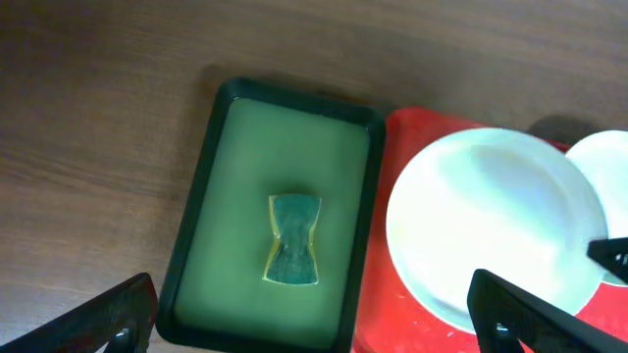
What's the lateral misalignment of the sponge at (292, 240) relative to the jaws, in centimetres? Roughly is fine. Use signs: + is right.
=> -2
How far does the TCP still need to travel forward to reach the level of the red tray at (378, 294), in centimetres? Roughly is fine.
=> 19
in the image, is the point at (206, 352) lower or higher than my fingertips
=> lower
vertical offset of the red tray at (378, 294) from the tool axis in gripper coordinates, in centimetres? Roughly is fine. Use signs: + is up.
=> -20
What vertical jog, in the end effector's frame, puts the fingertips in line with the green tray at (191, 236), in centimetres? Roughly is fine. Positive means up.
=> -13
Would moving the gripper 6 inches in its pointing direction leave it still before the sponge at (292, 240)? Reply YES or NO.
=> YES
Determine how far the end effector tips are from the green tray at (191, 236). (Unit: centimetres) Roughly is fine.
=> 27
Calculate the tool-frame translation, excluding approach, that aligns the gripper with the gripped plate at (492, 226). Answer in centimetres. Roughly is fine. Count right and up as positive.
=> (16, -9)
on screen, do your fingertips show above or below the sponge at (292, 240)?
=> below
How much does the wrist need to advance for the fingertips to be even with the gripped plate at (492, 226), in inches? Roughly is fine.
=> 7
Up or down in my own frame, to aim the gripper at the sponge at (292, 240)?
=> down
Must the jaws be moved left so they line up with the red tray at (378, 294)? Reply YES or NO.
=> NO
